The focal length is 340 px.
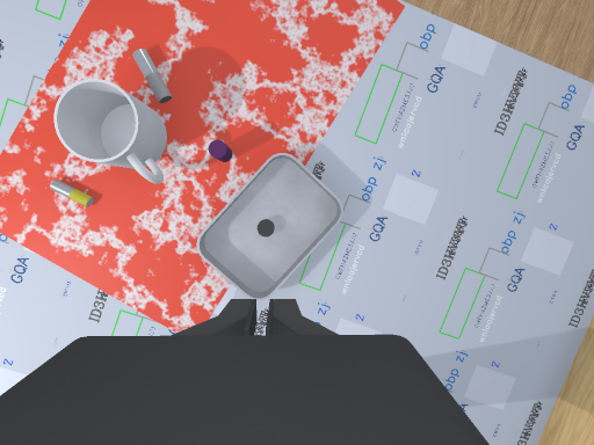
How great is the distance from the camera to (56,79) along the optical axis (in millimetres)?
433

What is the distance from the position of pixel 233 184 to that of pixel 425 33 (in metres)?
0.33

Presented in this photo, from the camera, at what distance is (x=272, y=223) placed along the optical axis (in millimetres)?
448

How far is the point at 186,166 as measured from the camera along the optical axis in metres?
0.45

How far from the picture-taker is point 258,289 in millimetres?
468

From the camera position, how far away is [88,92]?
371mm

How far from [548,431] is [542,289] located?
0.22 meters

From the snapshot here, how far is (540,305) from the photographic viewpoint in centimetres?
49.6

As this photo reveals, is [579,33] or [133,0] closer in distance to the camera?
[133,0]

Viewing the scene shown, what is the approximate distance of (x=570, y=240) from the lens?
49.1cm

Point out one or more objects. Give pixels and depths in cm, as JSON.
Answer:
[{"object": "mug", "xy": [110, 128], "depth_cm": 43.8}, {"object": "cylinder", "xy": [219, 151], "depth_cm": 40.2}, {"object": "tray", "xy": [290, 218], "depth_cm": 46.2}, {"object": "battery", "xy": [152, 75], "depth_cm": 42.2}, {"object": "cap", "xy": [266, 227], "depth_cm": 44.8}]

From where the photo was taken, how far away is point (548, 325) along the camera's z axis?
1.640ft

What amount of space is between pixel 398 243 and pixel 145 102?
392 millimetres

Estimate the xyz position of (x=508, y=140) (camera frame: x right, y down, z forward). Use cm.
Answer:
(29.7, -11.5, 47.3)

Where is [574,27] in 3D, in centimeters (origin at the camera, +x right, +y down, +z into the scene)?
(114.8, -80.8, 139.3)

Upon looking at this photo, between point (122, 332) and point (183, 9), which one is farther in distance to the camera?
point (122, 332)

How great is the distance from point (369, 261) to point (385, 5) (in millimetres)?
346

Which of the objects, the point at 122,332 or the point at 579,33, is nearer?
the point at 122,332
